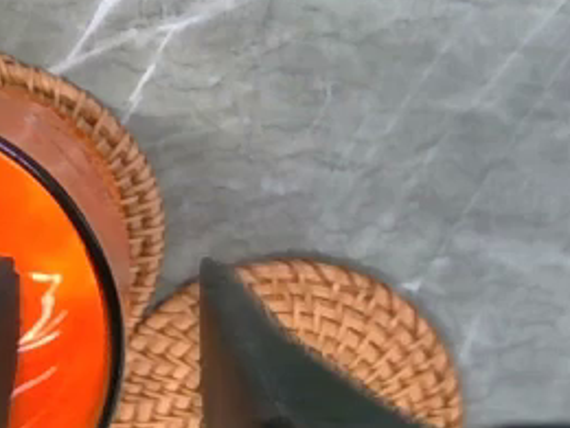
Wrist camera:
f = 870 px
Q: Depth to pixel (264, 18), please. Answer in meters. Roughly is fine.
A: about 0.24 m
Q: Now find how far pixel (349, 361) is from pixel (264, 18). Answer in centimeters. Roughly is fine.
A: about 10 cm
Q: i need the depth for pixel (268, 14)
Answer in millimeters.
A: about 237 mm
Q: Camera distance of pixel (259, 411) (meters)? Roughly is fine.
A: about 0.08 m
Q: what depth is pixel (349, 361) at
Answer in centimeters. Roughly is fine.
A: about 26 cm
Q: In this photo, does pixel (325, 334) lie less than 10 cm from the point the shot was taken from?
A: no
